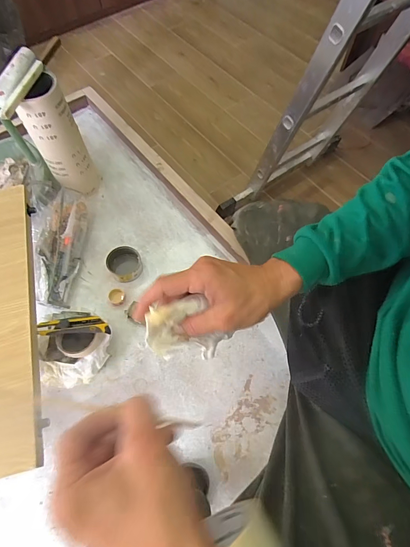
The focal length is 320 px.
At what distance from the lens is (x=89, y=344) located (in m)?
0.68

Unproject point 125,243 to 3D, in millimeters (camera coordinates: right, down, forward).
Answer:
(-215, -81, 875)

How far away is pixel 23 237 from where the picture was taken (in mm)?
463

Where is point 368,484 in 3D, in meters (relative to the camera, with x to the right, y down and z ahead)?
(0.156, 0.201, 0.310)

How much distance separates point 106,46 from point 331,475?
2.35 meters

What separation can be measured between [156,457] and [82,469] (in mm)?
50

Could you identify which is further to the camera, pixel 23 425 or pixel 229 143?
pixel 229 143

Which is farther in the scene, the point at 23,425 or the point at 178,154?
the point at 178,154

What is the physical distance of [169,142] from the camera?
5.042 ft

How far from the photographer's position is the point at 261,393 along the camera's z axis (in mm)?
703

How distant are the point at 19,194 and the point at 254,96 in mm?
1581

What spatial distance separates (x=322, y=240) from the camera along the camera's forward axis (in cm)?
32.6

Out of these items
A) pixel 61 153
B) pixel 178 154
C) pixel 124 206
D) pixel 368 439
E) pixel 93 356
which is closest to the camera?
pixel 368 439

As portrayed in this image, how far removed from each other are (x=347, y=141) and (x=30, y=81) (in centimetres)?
134.2

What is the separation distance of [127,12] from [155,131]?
1124 millimetres

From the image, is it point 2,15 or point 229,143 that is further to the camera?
point 229,143

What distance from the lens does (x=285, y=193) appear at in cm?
140.7

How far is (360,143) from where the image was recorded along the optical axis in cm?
151.6

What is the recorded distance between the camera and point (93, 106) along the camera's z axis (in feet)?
3.64

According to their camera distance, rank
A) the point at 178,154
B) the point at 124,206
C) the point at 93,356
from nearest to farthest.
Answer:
the point at 93,356
the point at 124,206
the point at 178,154

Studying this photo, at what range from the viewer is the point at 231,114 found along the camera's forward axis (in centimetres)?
166.5

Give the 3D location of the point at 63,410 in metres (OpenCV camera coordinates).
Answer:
(-0.304, 0.293, 0.685)

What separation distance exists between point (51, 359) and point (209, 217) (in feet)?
1.67
